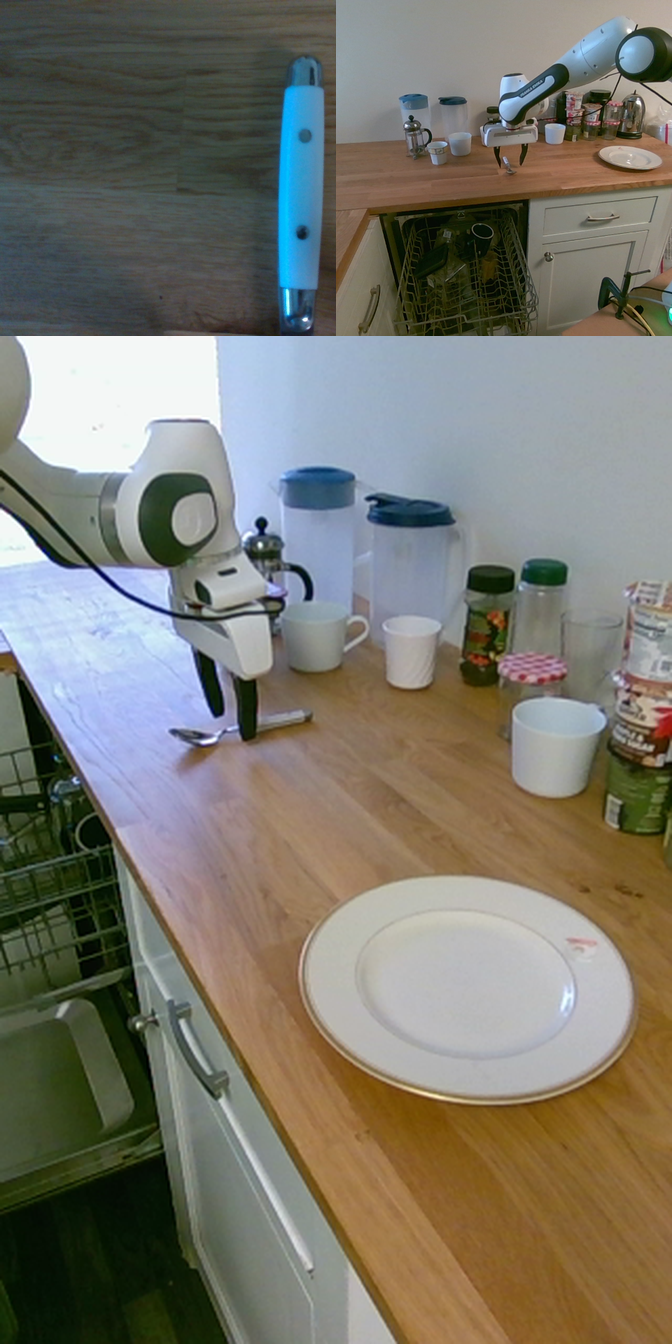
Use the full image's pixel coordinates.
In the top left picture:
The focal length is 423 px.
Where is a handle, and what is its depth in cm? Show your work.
Location: (301, 196)
Edge pixels: (277, 195), (322, 196)
Span in pixels = √((322 − 277)² + (196 − 195)²) = 45 px
Real span ≈ 1.5 cm
Distance from the camera = focal length × real span ÷ span in pixels = 423 × 1.5 ÷ 45 = 14.1 cm
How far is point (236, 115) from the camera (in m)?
0.161
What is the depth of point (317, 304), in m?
0.151
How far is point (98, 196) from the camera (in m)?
0.157
